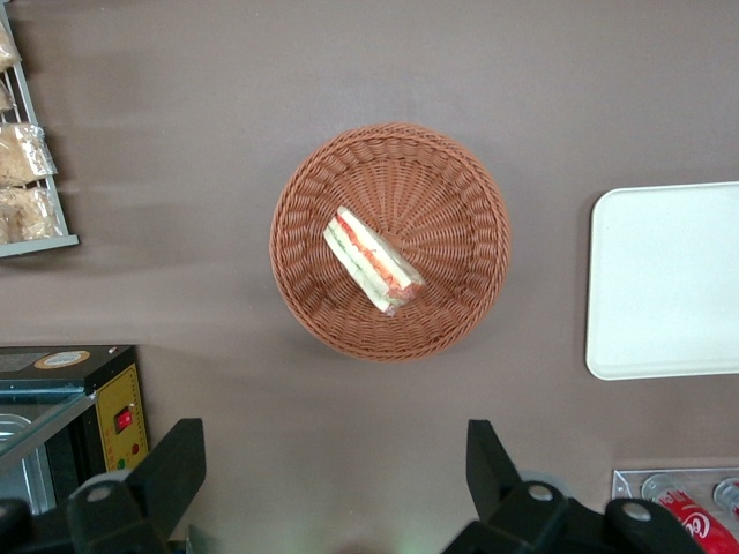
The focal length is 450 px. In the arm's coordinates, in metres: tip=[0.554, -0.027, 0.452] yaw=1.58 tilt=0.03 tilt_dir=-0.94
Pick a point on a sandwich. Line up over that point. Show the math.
Sandwich: at (373, 259)
Spot straight below the gripper: (367, 273)
Gap right in the picture ≈ 0.006 m
Gap up in the picture ≈ 0.015 m
Picture right, in the arm's axes = (cos(yaw), sin(yaw)) = (cos(1.58), sin(1.58)) = (-0.009, 1.000)
Picture up, in the arm's axes = (-sin(yaw), cos(yaw)) = (-1.000, -0.009)
Move = gap right × picture right + gap up × picture up = 0.006 × (-0.009, 1.000) + 0.015 × (-1.000, -0.009) = (-0.015, 0.006) m
Target = tip + move = (0.554, -0.027) + (-0.015, 0.006) = (0.539, -0.021) m
Length of the move = √((-0.015)² + 0.006²) = 0.016 m
Lined up to begin with (within 0.02 m)? 0.016 < 0.02, so yes
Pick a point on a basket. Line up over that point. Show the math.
Basket: at (463, 186)
Spot straight below the gripper: (367, 273)
Gap right in the picture ≈ 0.117 m
Gap up in the picture ≈ 0.096 m
Picture right, in the arm's axes = (cos(yaw), sin(yaw)) = (cos(1.58), sin(1.58)) = (-0.009, 1.000)
Picture up, in the arm's axes = (-sin(yaw), cos(yaw)) = (-1.000, -0.009)
Move = gap right × picture right + gap up × picture up = 0.117 × (-0.009, 1.000) + 0.096 × (-1.000, -0.009) = (-0.097, 0.116) m
Target = tip + move = (0.554, -0.027) + (-0.097, 0.116) = (0.457, 0.089) m
Length of the move = √((-0.097)² + 0.116²) = 0.151 m
Lined up to begin with (within 0.02 m)? 0.151 ≥ 0.02, so no
